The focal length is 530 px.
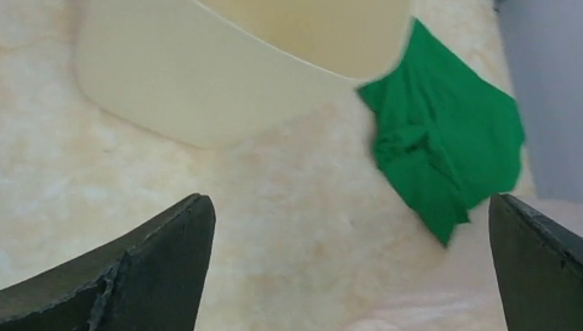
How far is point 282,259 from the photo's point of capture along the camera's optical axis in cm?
58.5

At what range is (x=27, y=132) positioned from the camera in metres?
0.492

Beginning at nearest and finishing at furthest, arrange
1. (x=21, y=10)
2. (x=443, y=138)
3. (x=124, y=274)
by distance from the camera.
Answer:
(x=124, y=274), (x=21, y=10), (x=443, y=138)

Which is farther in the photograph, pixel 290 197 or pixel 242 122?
pixel 290 197

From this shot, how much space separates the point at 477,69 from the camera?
2.686ft

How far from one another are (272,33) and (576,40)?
21.46 inches

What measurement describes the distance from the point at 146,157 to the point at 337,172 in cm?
22.6

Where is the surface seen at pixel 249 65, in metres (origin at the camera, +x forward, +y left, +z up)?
(0.345, 0.026, 0.066)

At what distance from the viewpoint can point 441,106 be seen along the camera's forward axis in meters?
0.732

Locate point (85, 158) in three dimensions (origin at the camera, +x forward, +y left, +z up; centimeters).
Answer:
(51.1, 19.0, 0.7)

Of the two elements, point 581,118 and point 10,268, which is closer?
point 10,268

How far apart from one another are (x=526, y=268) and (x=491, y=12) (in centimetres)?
86.1

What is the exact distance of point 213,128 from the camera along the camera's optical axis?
1.595 ft

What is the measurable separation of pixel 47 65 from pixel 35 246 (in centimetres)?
16.6

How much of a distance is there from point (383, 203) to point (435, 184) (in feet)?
0.261

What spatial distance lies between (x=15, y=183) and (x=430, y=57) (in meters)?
0.546

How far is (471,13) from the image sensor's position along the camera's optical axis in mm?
842

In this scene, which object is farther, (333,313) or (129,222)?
(333,313)

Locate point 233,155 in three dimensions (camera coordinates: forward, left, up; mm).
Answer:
(583, 61, 12)

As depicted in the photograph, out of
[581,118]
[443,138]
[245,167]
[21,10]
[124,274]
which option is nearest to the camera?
[124,274]

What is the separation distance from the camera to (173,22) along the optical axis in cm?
32.8

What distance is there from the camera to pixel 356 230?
639 millimetres

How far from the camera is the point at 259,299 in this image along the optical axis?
56.2cm
